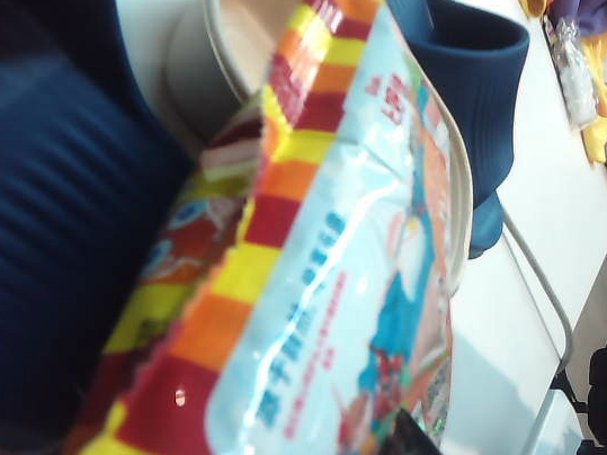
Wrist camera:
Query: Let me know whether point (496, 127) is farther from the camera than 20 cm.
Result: Yes
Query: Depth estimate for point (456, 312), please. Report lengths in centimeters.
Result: Close to 35.4 cm.
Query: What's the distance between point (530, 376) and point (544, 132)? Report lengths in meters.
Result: About 0.327 m apart.
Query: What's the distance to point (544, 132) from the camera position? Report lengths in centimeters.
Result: 63.2 cm.
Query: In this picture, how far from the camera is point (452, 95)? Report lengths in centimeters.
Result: Somewhere near 27.7 cm.
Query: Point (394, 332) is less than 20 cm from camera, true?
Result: Yes
